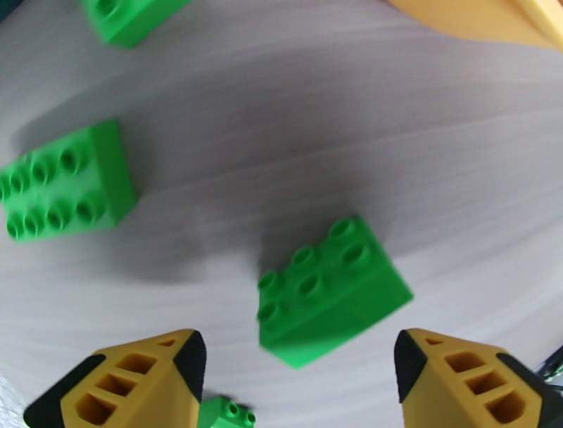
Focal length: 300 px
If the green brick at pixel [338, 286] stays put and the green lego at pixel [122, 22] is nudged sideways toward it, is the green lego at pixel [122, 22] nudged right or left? right
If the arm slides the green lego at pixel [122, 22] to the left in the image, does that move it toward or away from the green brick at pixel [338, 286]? away from
